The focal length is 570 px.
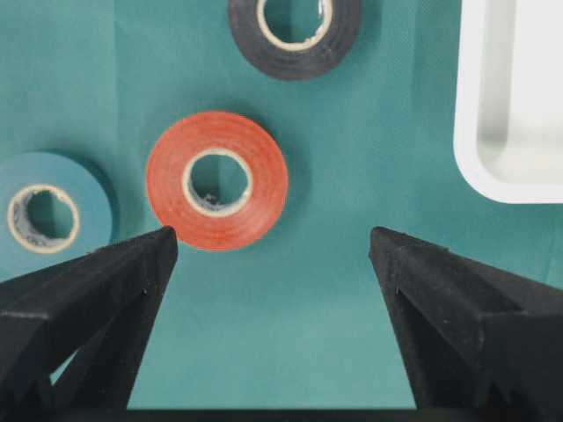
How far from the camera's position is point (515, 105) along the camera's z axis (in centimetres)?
30.6

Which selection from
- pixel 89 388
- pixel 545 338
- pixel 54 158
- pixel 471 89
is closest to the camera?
pixel 545 338

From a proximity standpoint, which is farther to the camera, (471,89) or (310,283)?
(310,283)

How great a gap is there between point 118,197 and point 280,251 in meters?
0.095

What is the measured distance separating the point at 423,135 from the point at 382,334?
11.9cm

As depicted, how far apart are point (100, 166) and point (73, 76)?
0.158ft

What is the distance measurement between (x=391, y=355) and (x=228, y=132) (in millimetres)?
166

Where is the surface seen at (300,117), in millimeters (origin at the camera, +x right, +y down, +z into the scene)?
(12, -54, 305)

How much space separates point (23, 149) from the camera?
11.97 inches

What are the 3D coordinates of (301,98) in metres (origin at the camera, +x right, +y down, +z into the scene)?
(0.012, -0.064, 0.303)

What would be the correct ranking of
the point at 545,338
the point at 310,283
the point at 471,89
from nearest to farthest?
1. the point at 545,338
2. the point at 471,89
3. the point at 310,283

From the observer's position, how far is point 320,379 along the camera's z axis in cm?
34.5

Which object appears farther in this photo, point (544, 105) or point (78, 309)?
point (544, 105)

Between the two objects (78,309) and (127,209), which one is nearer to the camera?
(78,309)

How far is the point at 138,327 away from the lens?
0.128 m

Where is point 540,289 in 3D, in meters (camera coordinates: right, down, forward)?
(0.045, 0.012, 0.098)

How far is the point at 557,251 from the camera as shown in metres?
0.330

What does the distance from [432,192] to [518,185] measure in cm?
5.1

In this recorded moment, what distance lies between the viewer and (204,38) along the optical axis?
29.3 centimetres

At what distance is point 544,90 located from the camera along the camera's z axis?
11.96 inches

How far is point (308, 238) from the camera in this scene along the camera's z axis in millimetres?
323

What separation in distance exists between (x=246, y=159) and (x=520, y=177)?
0.458 feet

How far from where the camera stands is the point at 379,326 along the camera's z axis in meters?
0.338
